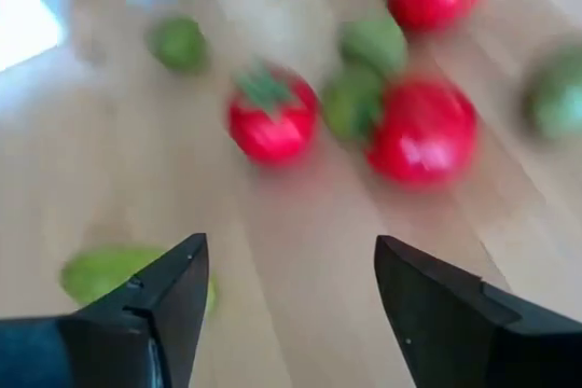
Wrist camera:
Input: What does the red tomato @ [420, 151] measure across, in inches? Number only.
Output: 2.1
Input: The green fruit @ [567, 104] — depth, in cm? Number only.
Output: 20.5
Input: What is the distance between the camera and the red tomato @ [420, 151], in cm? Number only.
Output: 19.9
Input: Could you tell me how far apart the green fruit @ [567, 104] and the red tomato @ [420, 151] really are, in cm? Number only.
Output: 9.4
